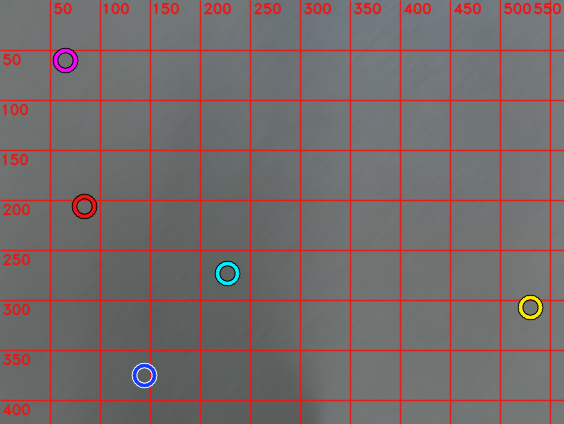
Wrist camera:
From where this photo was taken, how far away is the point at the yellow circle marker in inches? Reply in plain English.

The camera sees the point at the yellow circle marker at a depth of 14.7 inches.

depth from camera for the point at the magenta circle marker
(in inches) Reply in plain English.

The estimated depth of the point at the magenta circle marker from the camera is 15.7 inches.

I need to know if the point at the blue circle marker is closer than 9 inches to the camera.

nope

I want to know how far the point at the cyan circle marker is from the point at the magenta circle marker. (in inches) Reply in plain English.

The distance of the point at the cyan circle marker from the point at the magenta circle marker is about 4.9 inches.

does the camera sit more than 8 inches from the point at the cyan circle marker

yep

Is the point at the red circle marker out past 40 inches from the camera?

nope

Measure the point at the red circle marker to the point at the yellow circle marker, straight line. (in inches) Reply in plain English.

As the crow flies, the point at the red circle marker to the point at the yellow circle marker is 8.3 inches.

